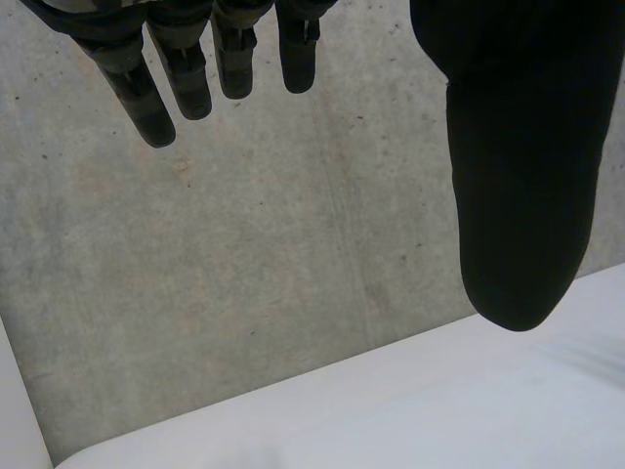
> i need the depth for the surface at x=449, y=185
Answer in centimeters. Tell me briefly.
Close to 74.8 centimeters.
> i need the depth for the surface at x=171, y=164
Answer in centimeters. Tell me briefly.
Close to 63.3 centimeters.
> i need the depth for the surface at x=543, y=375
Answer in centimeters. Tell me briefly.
Close to 50.9 centimeters.
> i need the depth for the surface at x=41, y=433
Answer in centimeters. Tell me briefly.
Close to 60.8 centimeters.
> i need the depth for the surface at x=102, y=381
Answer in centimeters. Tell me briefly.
Close to 62.9 centimeters.
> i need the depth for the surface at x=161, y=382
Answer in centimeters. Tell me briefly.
Close to 65.0 centimeters.
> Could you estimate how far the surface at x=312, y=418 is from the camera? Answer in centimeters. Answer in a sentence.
It's roughly 55.9 centimeters from the lens.
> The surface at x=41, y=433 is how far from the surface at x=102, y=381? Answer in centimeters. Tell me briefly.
11.5 centimeters
